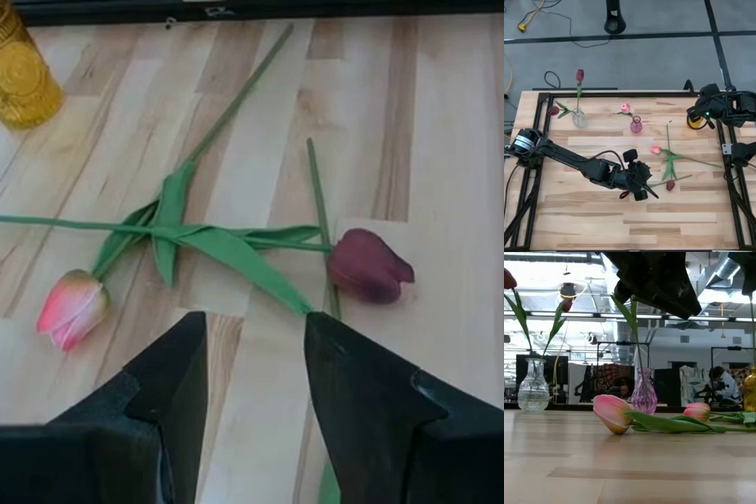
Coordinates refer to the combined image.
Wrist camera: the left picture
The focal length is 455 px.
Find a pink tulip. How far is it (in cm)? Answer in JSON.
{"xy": [73, 309], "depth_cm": 26.3}
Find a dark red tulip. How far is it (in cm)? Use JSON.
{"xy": [369, 263], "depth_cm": 24.3}
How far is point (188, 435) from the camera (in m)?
0.08
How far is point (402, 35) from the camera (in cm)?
37.2
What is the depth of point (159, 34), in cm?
43.9
